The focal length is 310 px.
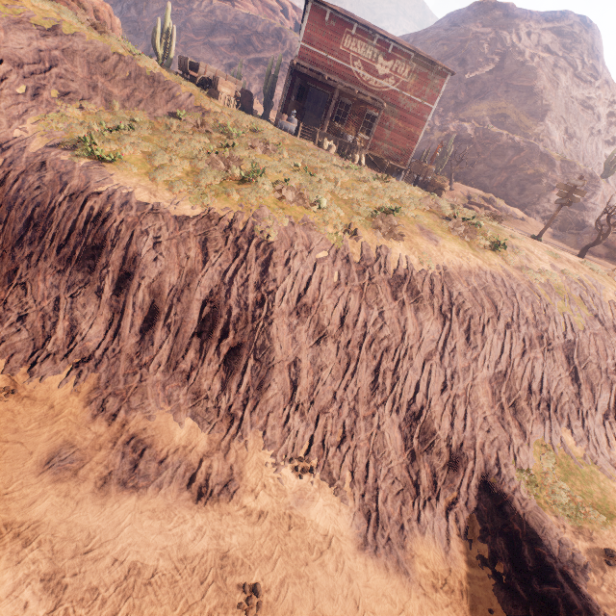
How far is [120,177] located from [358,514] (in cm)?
1174

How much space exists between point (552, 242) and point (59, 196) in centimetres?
2891

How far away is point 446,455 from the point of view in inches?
354

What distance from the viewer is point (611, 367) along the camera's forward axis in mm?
10961

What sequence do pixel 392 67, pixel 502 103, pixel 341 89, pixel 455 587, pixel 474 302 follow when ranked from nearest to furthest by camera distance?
pixel 455 587, pixel 474 302, pixel 341 89, pixel 392 67, pixel 502 103

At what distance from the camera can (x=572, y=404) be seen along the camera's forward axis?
33.7 ft

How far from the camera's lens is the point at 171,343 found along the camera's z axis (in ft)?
28.7

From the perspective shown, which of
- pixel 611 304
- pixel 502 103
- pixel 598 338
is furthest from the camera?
pixel 502 103

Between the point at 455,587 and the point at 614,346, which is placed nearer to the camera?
the point at 455,587

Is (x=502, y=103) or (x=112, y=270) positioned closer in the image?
(x=112, y=270)

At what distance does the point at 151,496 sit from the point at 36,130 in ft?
40.0

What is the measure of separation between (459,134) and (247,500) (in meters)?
42.9

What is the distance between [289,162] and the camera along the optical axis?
13.9m

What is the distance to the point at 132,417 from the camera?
785 cm

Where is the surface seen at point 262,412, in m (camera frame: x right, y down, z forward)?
(-1.28, 2.92, 8.62)

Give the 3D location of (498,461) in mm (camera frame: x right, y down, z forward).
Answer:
(5506, 4447, 8922)

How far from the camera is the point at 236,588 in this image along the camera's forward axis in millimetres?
5875

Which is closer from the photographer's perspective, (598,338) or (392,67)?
(598,338)

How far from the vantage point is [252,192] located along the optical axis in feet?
34.1

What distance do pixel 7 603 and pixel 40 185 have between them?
31.8 ft

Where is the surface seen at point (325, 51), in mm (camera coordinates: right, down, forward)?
(1128, -16253, 19516)

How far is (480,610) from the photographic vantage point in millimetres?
6984

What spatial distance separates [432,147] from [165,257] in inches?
1523
